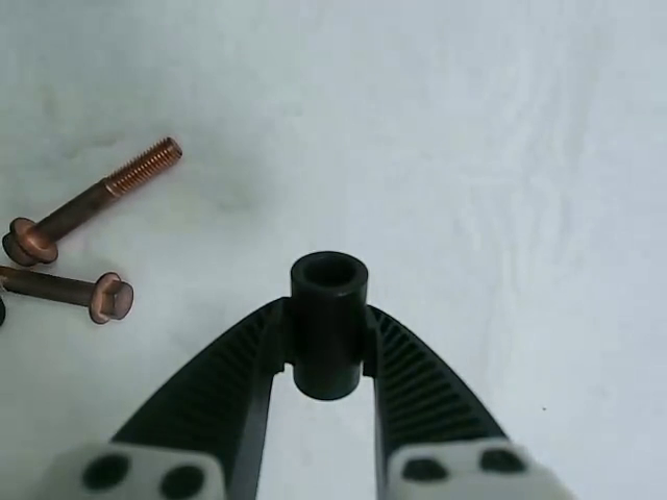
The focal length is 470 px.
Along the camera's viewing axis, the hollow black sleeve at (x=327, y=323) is 12.1 centimeters out.
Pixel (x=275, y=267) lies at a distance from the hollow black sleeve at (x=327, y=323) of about 7.6 centimeters.
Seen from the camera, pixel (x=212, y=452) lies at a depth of 7.9 centimeters.
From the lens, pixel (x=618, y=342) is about 19.6 centimeters away.
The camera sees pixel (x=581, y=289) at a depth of 19.2 centimeters.
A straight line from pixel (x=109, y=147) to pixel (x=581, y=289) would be 19.6 centimeters long.
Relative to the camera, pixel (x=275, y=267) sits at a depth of 19.1 centimeters.
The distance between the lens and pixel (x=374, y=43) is 17.7 centimeters.
